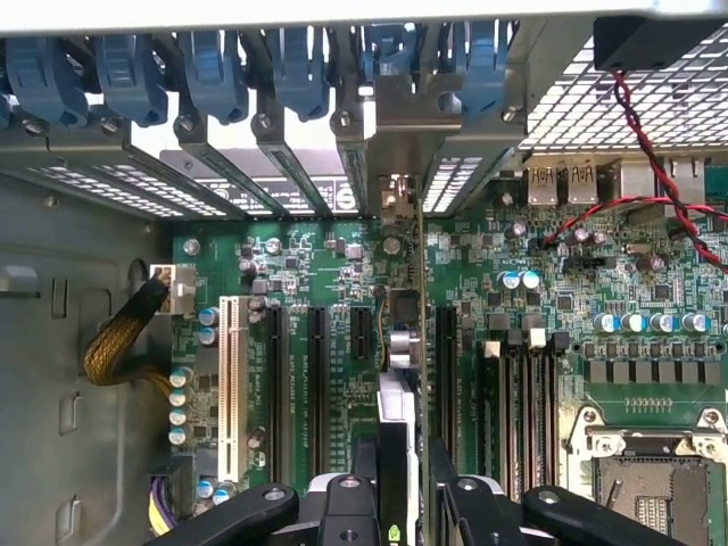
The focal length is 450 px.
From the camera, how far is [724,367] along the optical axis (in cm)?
20.9

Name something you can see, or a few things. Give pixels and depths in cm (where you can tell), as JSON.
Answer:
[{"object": "processor socket", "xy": [644, 478], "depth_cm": 20.7}, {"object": "gpu", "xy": [397, 388]}]

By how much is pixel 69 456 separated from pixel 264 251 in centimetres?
11.6

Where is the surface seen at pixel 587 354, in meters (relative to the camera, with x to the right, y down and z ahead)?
(0.108, 0.036, 0.213)

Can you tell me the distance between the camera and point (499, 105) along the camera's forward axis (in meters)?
0.106

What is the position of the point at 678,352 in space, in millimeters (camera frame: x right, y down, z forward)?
(150, 35, 211)

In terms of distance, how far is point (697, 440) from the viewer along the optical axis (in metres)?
0.206

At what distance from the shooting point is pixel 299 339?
0.221 metres

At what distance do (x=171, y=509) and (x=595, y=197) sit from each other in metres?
0.232

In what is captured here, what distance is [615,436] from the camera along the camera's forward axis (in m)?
0.207

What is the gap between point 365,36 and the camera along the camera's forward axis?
101 millimetres

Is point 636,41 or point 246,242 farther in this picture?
point 246,242

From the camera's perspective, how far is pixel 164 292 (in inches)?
7.13

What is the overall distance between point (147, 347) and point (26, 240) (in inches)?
3.11

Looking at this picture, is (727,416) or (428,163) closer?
(428,163)

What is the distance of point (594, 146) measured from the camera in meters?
0.177

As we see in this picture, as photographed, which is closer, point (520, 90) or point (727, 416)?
point (520, 90)

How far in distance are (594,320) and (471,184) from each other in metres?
0.107
